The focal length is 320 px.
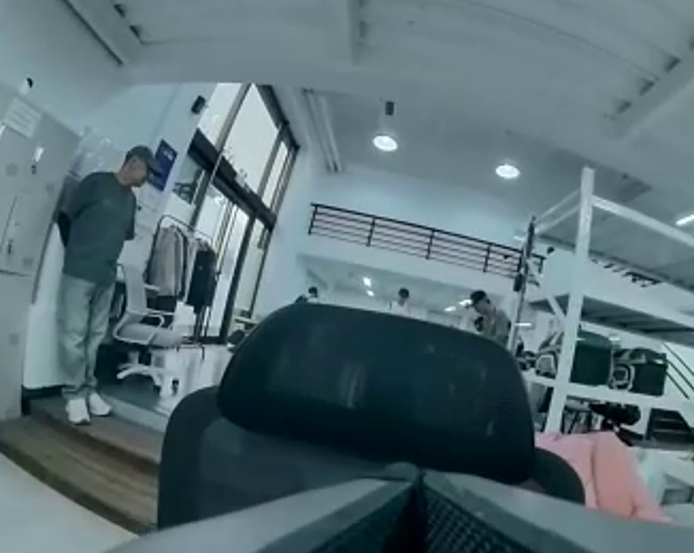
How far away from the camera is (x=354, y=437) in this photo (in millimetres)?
329

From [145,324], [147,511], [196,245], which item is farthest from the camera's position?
[196,245]

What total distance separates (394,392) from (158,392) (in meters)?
2.71

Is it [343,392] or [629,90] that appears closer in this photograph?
[343,392]

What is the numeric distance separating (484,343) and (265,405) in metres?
0.26

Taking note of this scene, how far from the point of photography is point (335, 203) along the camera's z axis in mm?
5661

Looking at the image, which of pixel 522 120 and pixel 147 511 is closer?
pixel 147 511

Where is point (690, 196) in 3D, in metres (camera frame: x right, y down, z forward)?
(2.604, -0.749, 1.641)

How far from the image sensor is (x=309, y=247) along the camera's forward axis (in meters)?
5.57

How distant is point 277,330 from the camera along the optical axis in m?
0.37

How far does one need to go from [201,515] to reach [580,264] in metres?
1.43

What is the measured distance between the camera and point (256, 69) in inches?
83.98

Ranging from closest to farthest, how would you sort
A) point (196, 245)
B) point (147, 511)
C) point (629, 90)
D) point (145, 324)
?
point (147, 511) → point (629, 90) → point (145, 324) → point (196, 245)

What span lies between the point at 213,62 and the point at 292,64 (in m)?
0.64

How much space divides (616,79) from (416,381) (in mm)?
2347

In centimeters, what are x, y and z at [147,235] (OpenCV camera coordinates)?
(-199.8, -44.5, 313.5)

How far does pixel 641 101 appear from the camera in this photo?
1424 millimetres

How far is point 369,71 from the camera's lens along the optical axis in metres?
1.93

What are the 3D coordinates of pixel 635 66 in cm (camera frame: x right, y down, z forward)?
(159.0, -133.1, 128.3)

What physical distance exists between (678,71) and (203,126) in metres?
4.61

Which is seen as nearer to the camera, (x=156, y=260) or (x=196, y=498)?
(x=196, y=498)

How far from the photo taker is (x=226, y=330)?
17.193 ft

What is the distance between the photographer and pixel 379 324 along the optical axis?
0.38 meters
